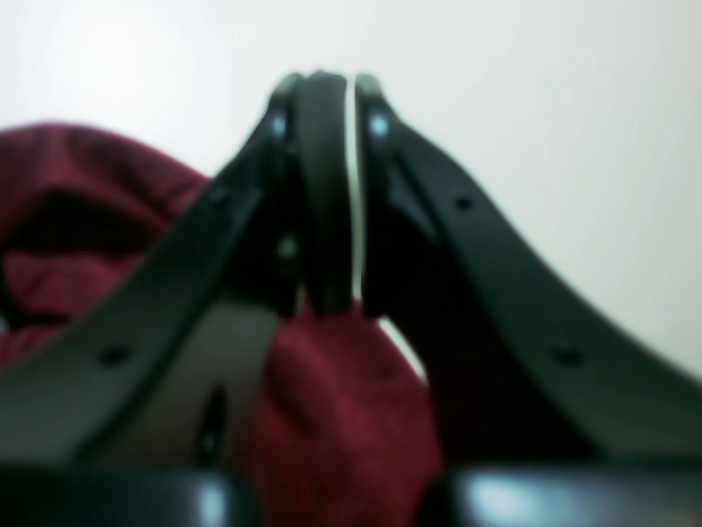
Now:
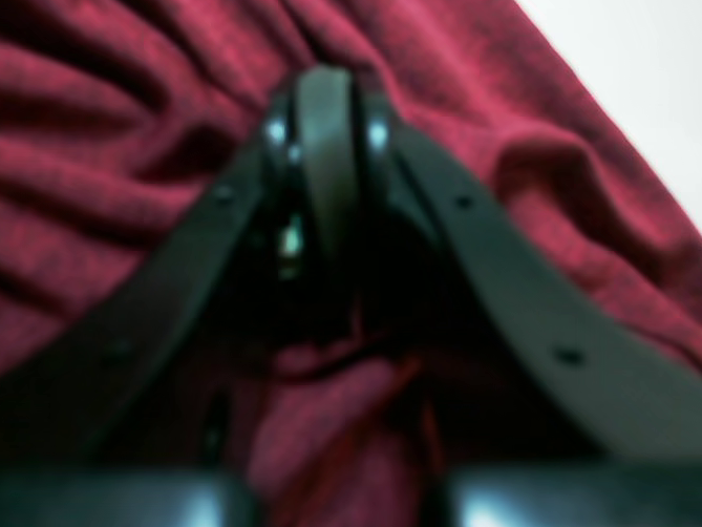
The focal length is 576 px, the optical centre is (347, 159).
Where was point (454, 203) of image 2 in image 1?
on the gripper
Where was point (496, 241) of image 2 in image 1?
on the gripper
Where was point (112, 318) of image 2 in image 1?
on the gripper
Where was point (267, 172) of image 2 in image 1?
on the gripper
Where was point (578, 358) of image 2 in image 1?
on the gripper
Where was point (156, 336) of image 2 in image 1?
on the gripper
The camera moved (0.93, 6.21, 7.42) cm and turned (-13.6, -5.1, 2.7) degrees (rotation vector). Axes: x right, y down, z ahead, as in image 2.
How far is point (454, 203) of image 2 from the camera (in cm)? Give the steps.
In image 1: it moves with the camera, so can't triangulate
Depth by eye ~ 8.3 cm
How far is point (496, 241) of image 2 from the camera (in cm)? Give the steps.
In image 1: it moves with the camera, so can't triangulate
Depth by eye ~ 7.5 cm
